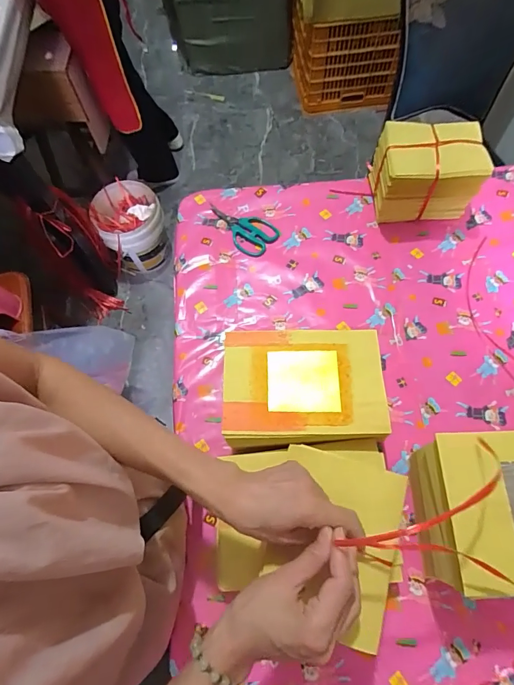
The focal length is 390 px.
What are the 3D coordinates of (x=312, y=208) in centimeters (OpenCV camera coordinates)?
(11.0, -26.5, 78.2)

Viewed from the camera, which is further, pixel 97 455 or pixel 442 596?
pixel 442 596

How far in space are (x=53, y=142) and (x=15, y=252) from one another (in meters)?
0.95

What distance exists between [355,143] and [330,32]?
16.14 inches

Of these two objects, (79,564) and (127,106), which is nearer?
(79,564)

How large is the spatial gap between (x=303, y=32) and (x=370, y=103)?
0.40 metres

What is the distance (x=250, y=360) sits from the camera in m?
0.59

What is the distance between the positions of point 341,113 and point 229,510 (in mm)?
1943

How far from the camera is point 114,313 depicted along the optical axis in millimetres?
1545

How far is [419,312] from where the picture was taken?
2.286ft

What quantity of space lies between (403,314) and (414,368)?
0.10m

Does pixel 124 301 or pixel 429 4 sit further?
pixel 124 301

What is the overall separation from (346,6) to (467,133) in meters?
1.25

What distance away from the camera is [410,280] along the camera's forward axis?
0.72 m

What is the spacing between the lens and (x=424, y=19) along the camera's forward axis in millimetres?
998

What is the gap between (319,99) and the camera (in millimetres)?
1771

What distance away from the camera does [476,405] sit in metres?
0.63

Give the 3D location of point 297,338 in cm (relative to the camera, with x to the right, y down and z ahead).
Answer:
(6.2, -0.7, 59.5)

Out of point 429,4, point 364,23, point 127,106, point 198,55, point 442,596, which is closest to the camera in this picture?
point 442,596

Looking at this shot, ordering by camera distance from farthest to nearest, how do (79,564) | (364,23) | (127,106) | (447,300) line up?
(364,23)
(127,106)
(447,300)
(79,564)

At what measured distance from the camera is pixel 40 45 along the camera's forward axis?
1.20 meters

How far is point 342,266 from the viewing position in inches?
29.06

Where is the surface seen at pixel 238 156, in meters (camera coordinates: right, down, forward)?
(-0.083, -0.843, 1.788)
